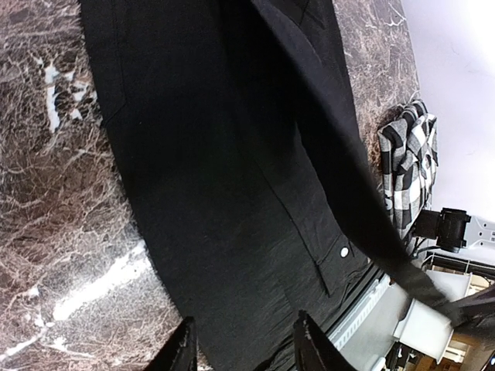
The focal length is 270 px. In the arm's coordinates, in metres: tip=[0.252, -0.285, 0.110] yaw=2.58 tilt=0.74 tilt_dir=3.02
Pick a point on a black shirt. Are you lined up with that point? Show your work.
Black shirt: at (233, 194)
Going straight down, the gripper lands at: (155, 256)
Offset right in the picture ≈ 0.062 m
Offset up in the picture ≈ 0.034 m
Picture right, in the arm's axes = (cos(yaw), sin(yaw)) = (cos(2.58), sin(2.58)) = (-0.846, 0.533)
Picture up, in the arm's axes = (-sin(yaw), cos(yaw)) = (-0.533, -0.846)
Move = offset right × picture right + offset up × picture up = 0.062 × (-0.846, 0.533) + 0.034 × (-0.533, -0.846) = (-0.071, 0.004) m
Goal = tip + move = (0.252, -0.285) + (-0.071, 0.004) = (0.181, -0.281) m
Distance to move = √((-0.071)² + 0.004²) = 0.071 m
Lined up (within 0.02 m)? 0.071 ≥ 0.02, so no
